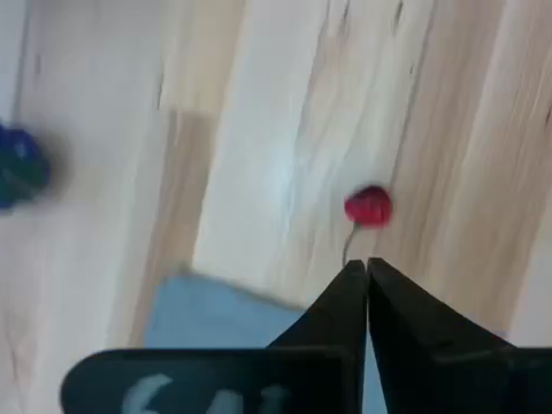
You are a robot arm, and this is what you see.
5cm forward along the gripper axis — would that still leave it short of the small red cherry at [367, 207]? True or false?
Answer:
true
